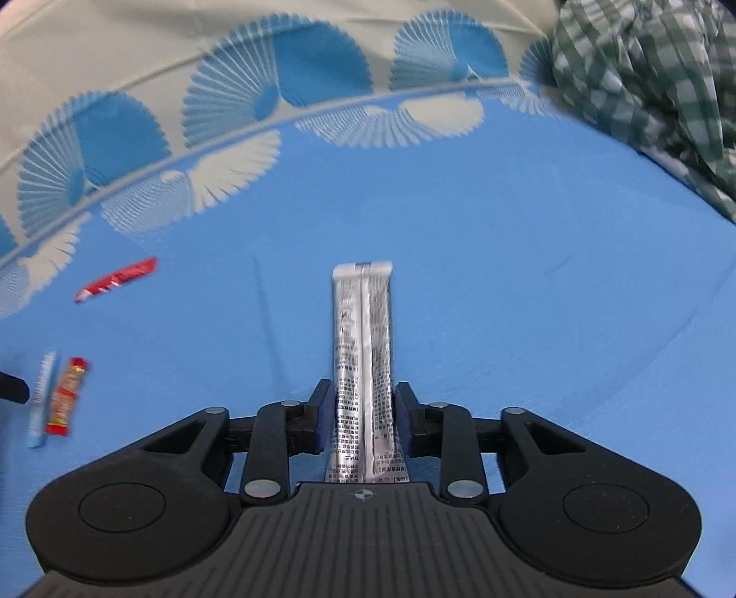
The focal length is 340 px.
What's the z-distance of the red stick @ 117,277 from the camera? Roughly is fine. 260 mm
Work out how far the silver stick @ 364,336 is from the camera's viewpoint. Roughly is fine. 166 mm
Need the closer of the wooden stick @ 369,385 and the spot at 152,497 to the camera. no wooden stick in this image
